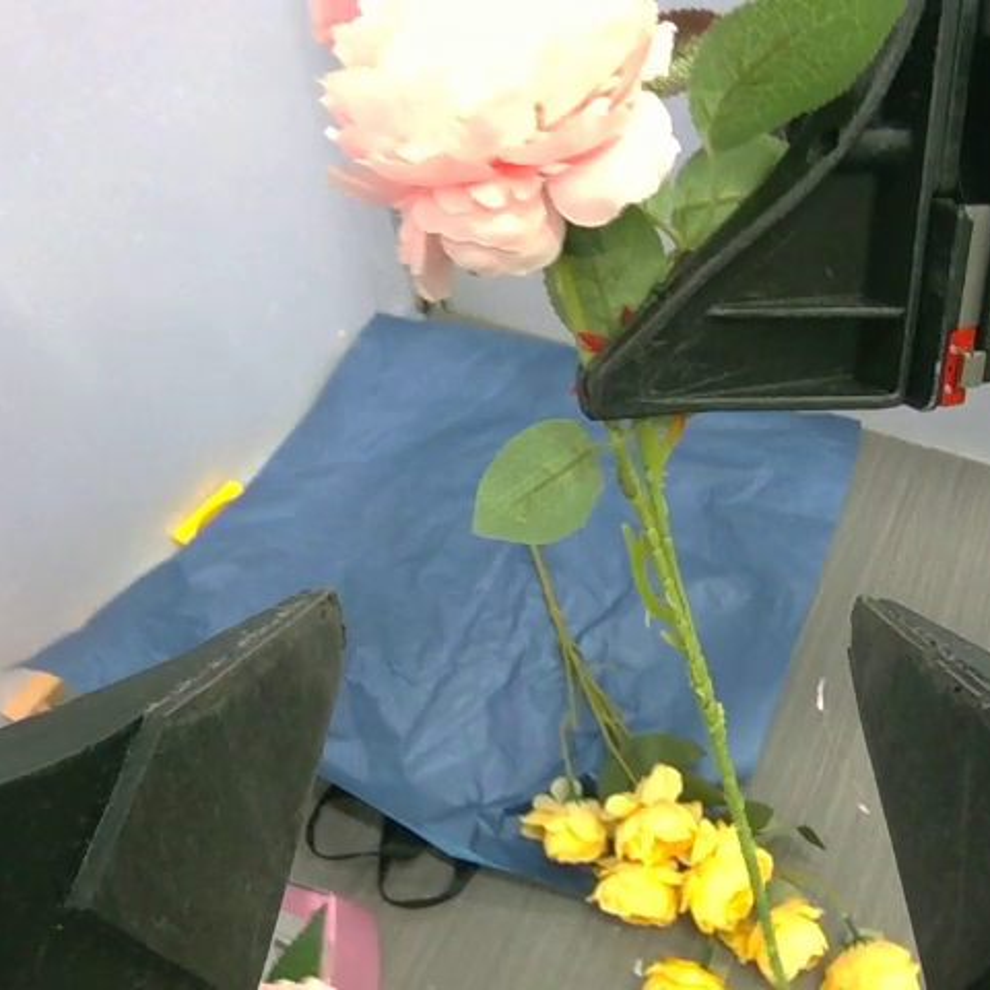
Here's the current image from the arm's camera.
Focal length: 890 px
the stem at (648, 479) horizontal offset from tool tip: 1.4 cm right
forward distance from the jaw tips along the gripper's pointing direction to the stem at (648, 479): 8.1 cm
